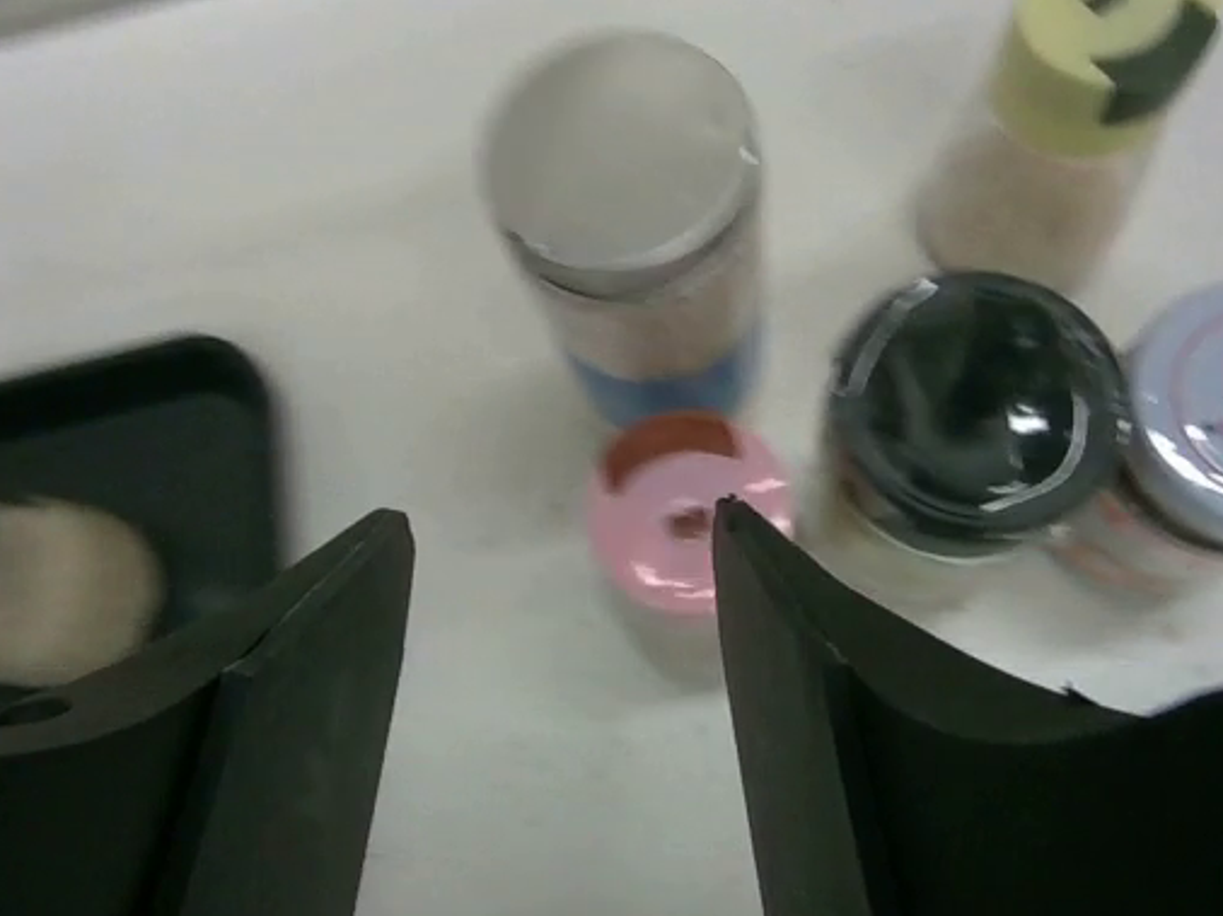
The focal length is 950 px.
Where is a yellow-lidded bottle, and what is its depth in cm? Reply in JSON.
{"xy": [1115, 15], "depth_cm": 23.0}
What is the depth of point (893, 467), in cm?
20.1
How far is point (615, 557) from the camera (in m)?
0.208
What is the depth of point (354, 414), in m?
0.349
